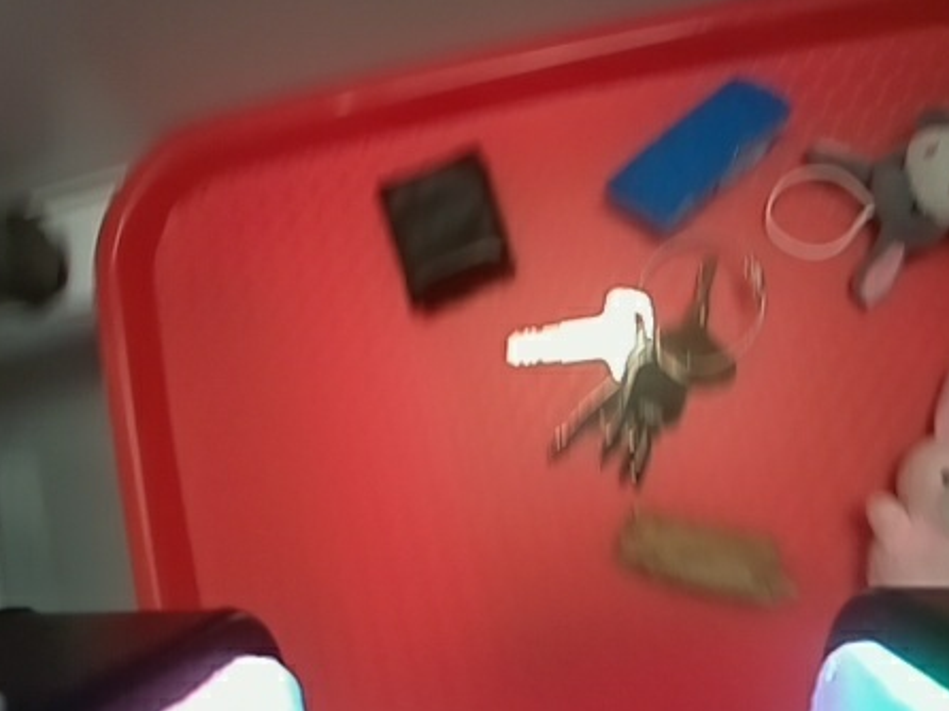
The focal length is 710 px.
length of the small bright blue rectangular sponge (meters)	0.071
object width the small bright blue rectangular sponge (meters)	0.028
